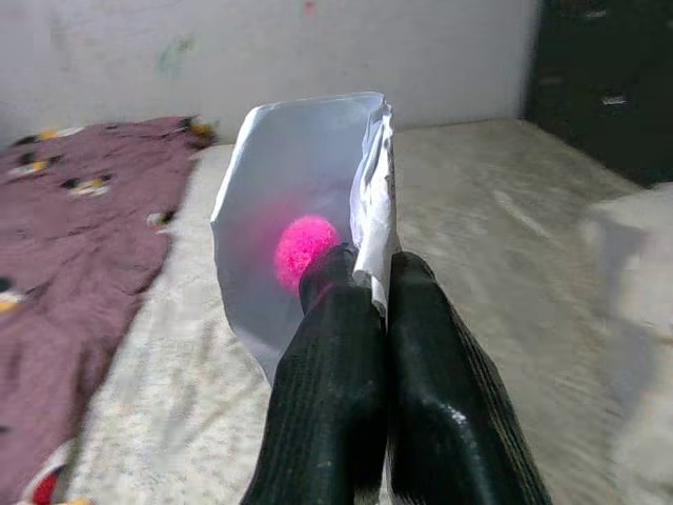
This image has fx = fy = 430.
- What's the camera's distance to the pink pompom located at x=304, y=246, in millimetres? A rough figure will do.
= 118
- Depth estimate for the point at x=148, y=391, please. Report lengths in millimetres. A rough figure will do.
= 593
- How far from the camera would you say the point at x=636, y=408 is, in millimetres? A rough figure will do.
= 483
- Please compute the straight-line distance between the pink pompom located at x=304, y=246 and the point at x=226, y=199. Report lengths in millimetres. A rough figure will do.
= 25
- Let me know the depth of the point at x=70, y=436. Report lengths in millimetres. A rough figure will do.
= 523
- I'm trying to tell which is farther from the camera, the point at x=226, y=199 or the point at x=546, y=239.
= point at x=546, y=239
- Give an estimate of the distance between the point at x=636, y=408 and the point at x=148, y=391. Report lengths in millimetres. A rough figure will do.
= 609
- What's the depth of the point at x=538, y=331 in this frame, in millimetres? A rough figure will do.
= 652
